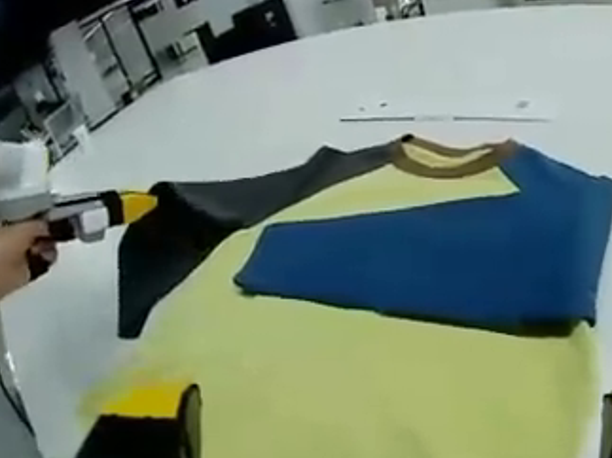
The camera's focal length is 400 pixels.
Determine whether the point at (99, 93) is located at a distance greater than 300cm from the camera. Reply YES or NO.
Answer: YES.
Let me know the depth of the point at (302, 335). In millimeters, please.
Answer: ~286mm.
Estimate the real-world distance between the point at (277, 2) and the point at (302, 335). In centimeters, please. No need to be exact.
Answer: ~278cm.
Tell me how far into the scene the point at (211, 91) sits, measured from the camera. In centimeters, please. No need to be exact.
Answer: ~114cm.
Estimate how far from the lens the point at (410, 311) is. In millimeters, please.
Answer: ~259mm.
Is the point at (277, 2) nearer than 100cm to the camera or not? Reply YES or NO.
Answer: NO.
